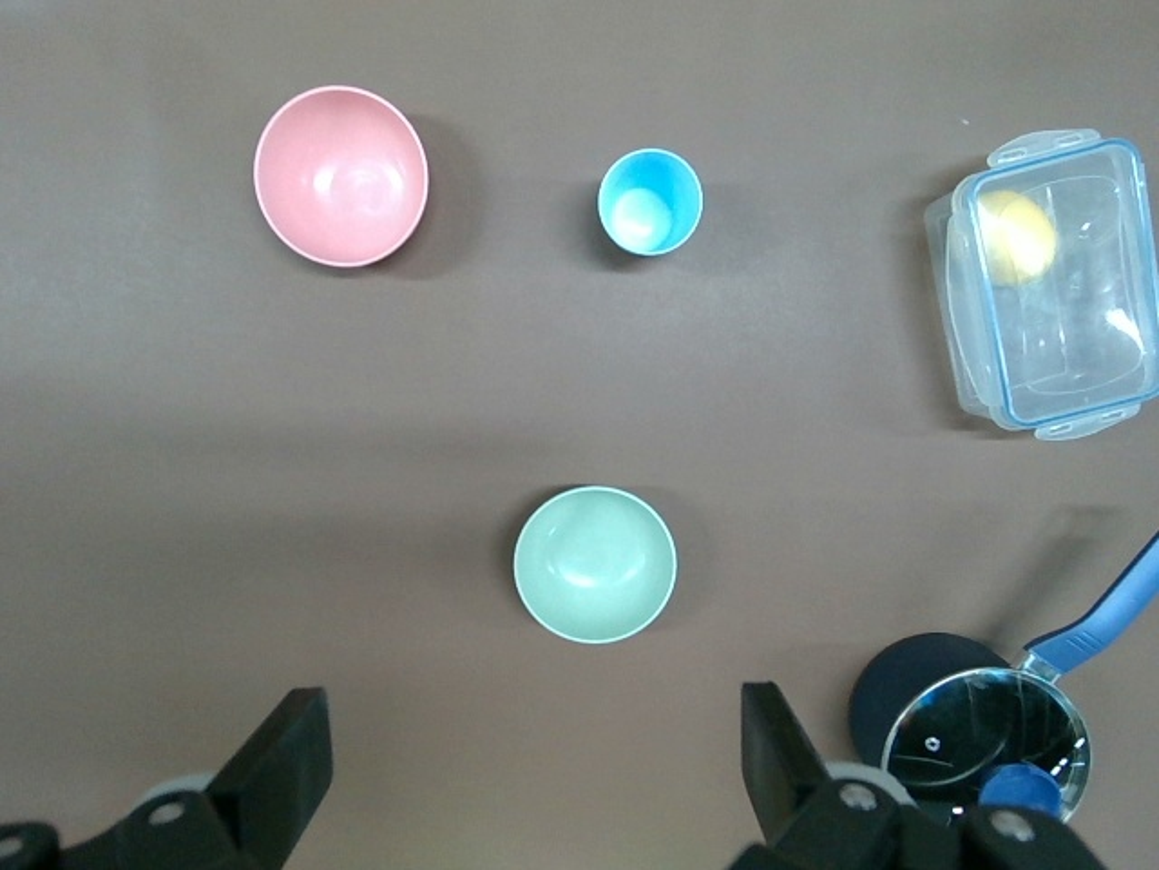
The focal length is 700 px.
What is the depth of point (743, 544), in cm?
63.1
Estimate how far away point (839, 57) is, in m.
0.574
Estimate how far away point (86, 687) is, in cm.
64.8
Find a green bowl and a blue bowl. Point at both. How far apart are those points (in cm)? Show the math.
Green bowl: at (593, 551), depth ≈ 62.3 cm
Blue bowl: at (649, 203), depth ≈ 59.1 cm
Difference across the image ≈ 30.2 cm
Depth difference = 62.3 − 59.1 = 3.2 cm
Straight-line distance = √(difference across the image² + depth difference²) = √(30.2² + 3.2²) = 30.4 cm
